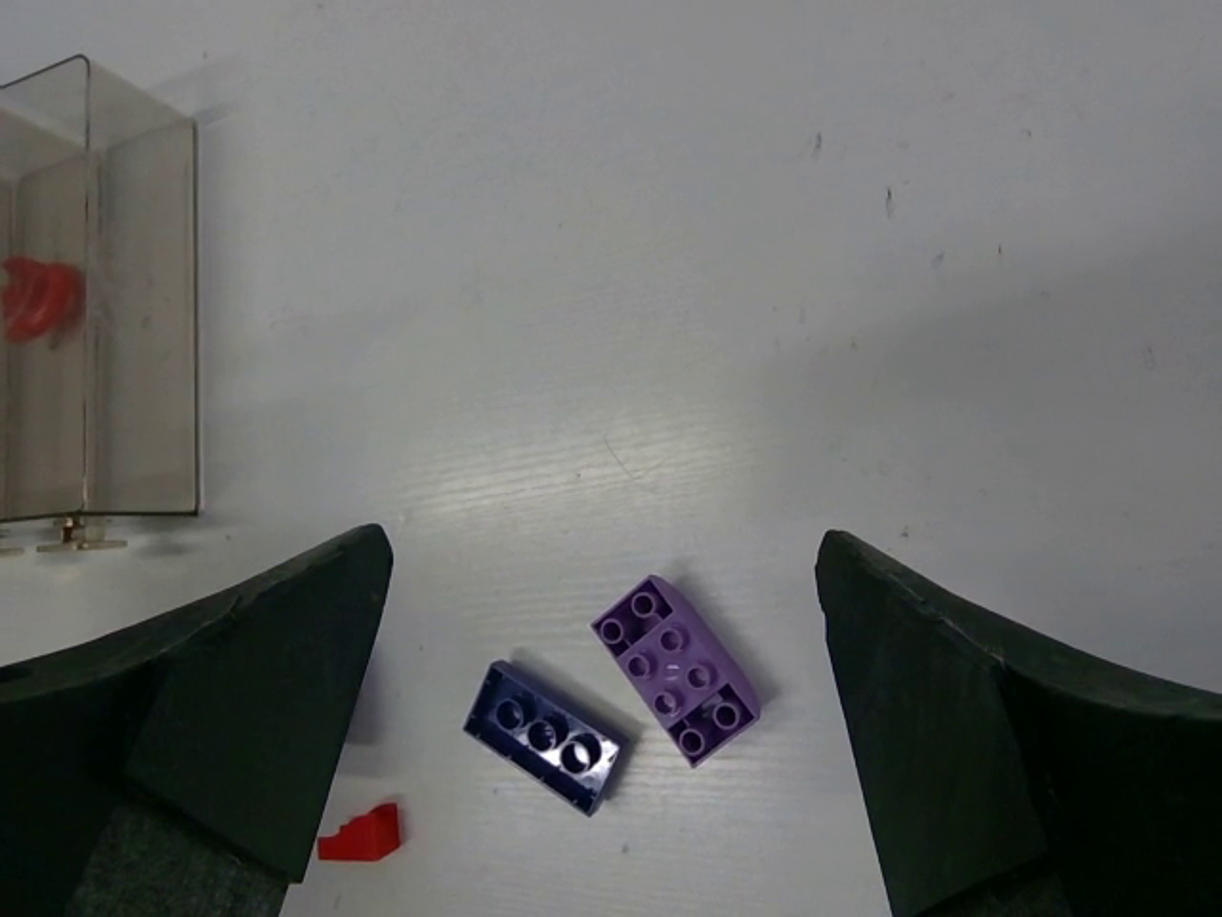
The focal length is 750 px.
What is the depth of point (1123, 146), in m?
0.255
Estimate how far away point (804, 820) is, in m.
0.273
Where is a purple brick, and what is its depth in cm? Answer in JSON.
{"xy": [680, 669], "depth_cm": 27.5}
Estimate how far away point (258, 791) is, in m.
0.101
